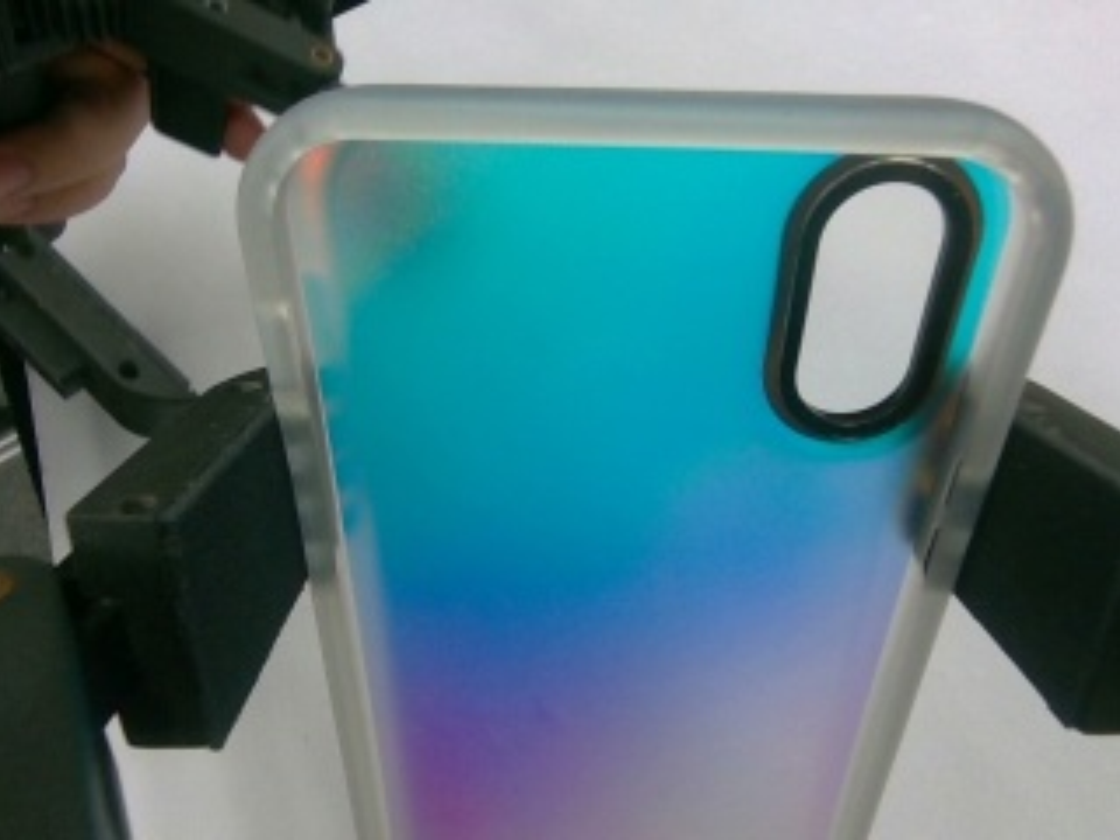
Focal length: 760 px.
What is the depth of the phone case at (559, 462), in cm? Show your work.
True size ≈ 7.1 cm
Endpoints: (292, 462), (995, 462)
Size in the image = 995 - 292 = 703 px
Depth = focal length × true size / size in the image = 760 × 7.1 / 703 = 7.7 cm
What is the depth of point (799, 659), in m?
0.090
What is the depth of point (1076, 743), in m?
0.185
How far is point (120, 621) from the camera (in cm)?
6.1
